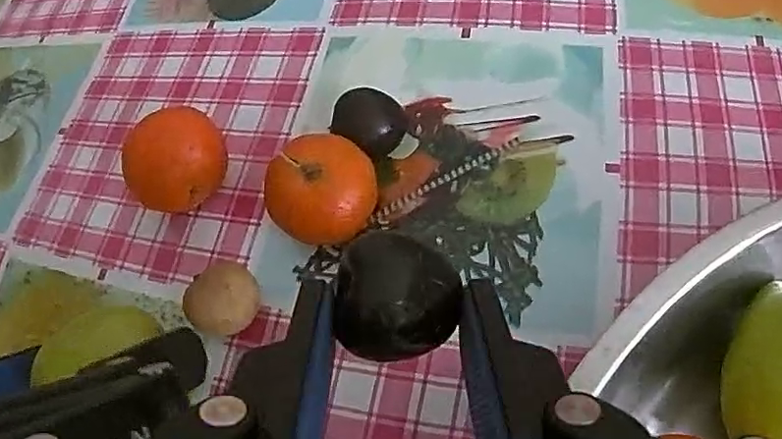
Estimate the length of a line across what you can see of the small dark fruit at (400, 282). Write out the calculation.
True span ~ 2.5 cm
Edge pixels: (385, 361), (410, 237)
Span in pixels = sqrt((410 - 385)**2 + (361 - 237)**2) = 126 px
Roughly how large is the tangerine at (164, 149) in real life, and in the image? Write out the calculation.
True span ~ 3.7 cm
Edge pixels: (140, 120), (206, 199)
Span in pixels = sqrt((206 - 140)**2 + (199 - 120)**2) = 103 px
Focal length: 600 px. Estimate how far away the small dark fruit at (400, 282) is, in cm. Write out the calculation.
Distance = focal length * true span / span in pixels = 600 * 2.5 / 126 = 11.9 cm
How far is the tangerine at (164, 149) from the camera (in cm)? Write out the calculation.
Distance = focal length * true span / span in pixels = 600 * 3.7 / 103 = 21.6 cm
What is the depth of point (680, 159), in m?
0.192
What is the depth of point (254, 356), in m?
0.094
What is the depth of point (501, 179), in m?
0.203
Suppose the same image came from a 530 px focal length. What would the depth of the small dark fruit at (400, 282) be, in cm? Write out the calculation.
Distance = focal length * true span / span in pixels = 530 * 2.5 / 126 = 10.5 cm
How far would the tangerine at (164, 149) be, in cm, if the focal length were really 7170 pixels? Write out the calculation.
Distance = focal length * true span / span in pixels = 7170 * 3.7 / 103 = 257.6 cm
